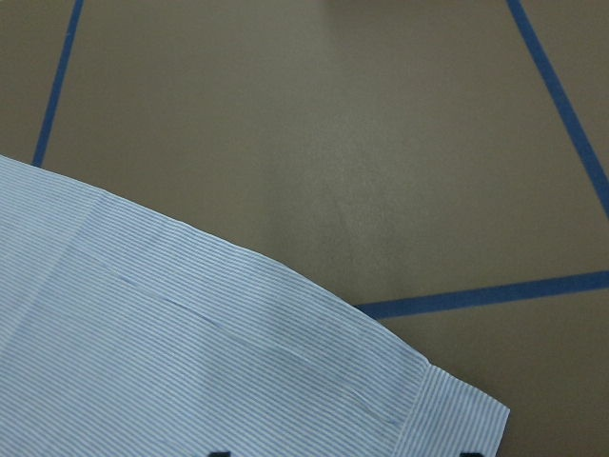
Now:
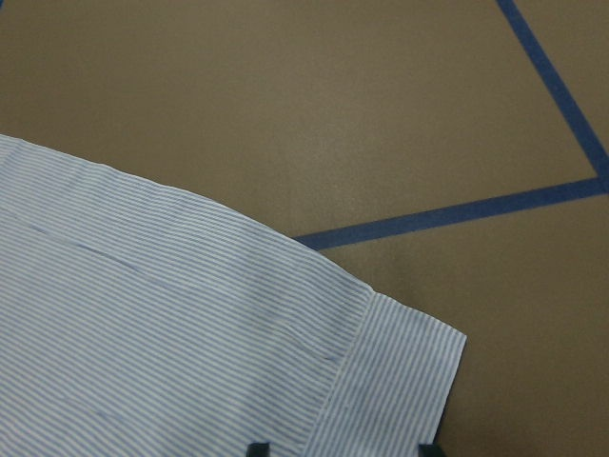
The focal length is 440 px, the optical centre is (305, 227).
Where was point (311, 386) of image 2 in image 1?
[376, 445]
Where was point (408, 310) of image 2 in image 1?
[460, 383]
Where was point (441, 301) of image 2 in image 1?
[488, 376]
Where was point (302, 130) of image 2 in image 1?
[362, 201]
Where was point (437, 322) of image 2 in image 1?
[484, 395]
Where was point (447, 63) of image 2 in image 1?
[497, 142]
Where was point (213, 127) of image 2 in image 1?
[281, 191]
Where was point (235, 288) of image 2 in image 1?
[307, 350]
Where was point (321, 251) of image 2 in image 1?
[382, 322]
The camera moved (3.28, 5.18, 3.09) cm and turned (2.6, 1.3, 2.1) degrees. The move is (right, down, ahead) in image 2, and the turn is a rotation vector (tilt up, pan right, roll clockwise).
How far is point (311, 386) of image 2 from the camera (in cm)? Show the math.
Same point in image 1: (376, 445)
Lens distortion: small
With the camera's turn undone = (376, 445) rotated by (-2.6, -1.3, -2.1) degrees = (376, 467)
Parallax in y = 467 - 386 = 81 px
Pixels from centre = 467 - 227 = 240 px
Depth = (focal length * move down - pixels from centre * move ahead) / parallax = (440 * 5.18 - 240 * 3.09) / 81 = (2279.2 - 741.6) / 81 = 1537.6 / 81 = 19.0 cm
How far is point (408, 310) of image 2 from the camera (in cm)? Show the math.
Same point in image 1: (460, 383)
Lens distortion: small
With the camera's turn undone = (460, 383) rotated by (-2.6, -1.3, -2.1) degrees = (457, 399)
Parallax in y = 399 - 310 = 89 px
Pixels from centre = 399 - 227 = 172 px
Depth = (focal length * move down - pixels from centre * move ahead) / parallax = (440 * 5.18 - 172 * 3.09) / 89 = (2279.2 - 531.48) / 89 = 1747.72 / 89 = 19.6 cm
